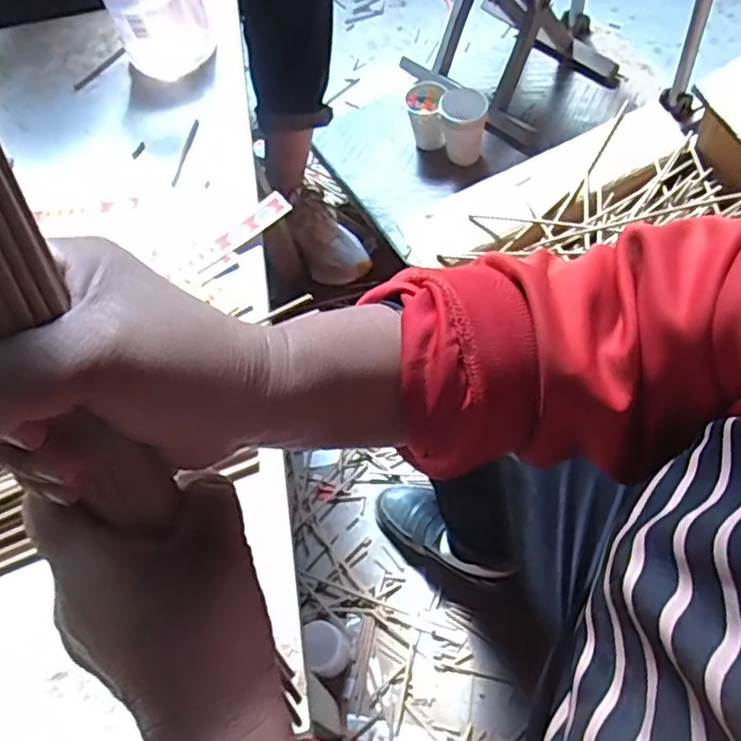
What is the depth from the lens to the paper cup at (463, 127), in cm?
101.1
